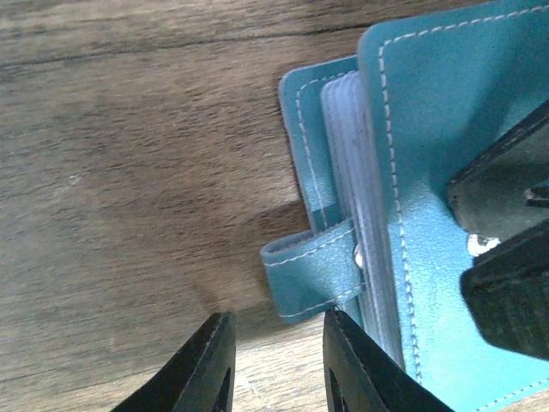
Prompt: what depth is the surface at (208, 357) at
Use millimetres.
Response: About 70 millimetres.

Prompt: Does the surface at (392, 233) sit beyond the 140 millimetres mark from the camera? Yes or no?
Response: No.

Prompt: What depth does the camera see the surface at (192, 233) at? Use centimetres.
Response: About 9.0 centimetres.

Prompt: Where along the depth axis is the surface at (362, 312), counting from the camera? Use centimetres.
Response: About 9.4 centimetres.

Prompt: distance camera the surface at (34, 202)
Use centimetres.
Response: About 8.0 centimetres.

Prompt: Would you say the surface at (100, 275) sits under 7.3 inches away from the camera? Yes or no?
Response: Yes.

